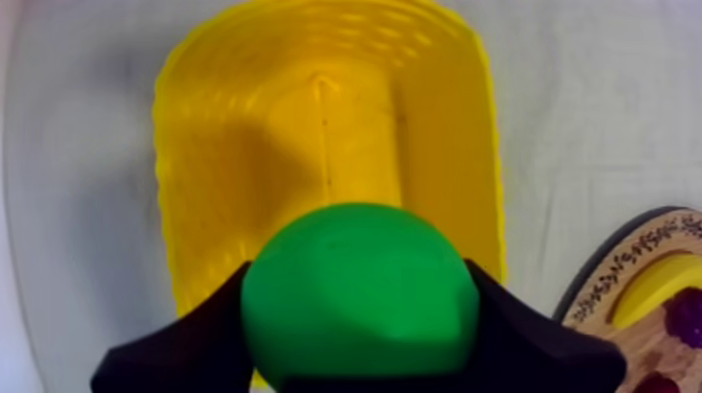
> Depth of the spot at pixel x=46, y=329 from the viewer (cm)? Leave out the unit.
32.0
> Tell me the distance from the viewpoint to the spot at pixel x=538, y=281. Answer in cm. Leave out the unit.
33.8
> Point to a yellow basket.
x=209, y=157
